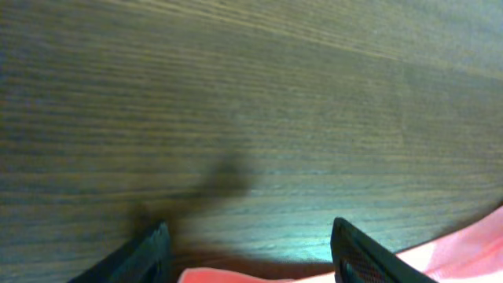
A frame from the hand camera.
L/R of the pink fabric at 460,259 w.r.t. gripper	right
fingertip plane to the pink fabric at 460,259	5 centimeters
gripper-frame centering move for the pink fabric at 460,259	14 centimeters right, then 7 centimeters down
